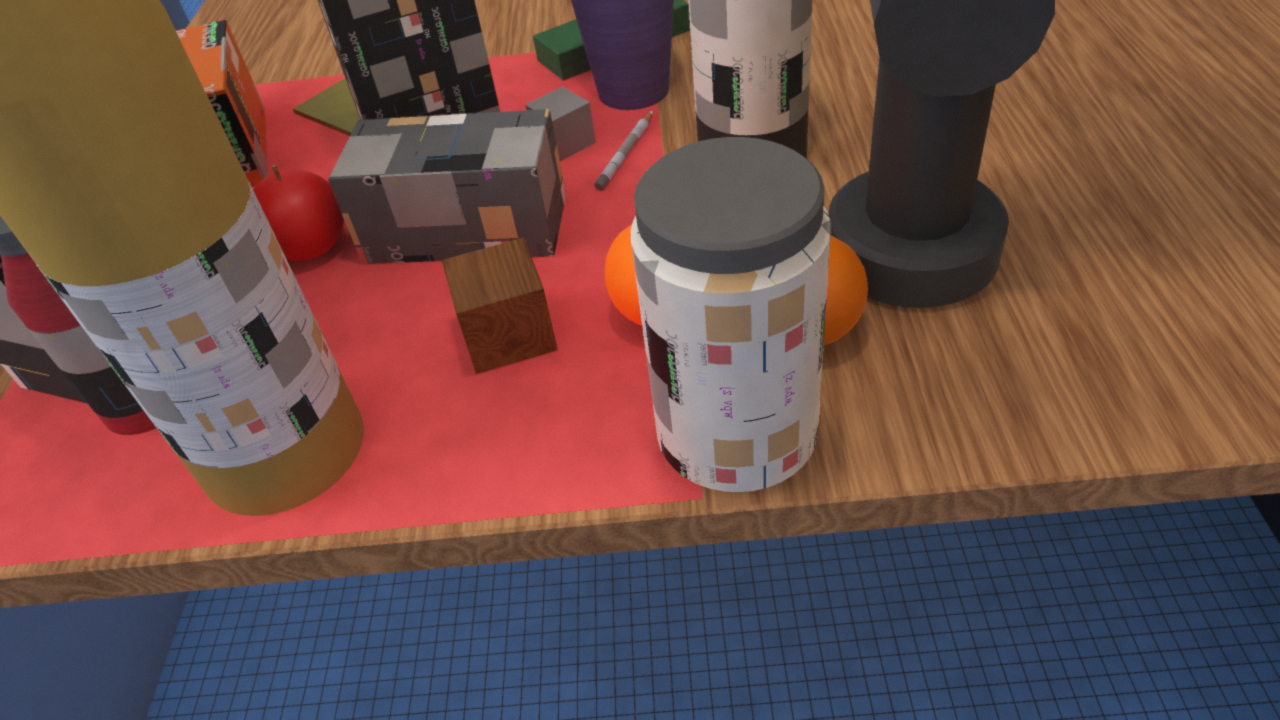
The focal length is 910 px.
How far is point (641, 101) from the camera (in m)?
0.699
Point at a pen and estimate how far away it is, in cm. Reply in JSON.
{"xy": [622, 153], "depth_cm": 65.1}
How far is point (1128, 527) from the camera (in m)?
1.130
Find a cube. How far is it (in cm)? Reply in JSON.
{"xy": [568, 120], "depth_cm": 64.9}
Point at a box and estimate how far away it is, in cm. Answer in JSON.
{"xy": [450, 185], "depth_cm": 55.2}
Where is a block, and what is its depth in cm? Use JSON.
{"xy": [500, 305], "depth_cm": 49.1}
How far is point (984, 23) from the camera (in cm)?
40.6
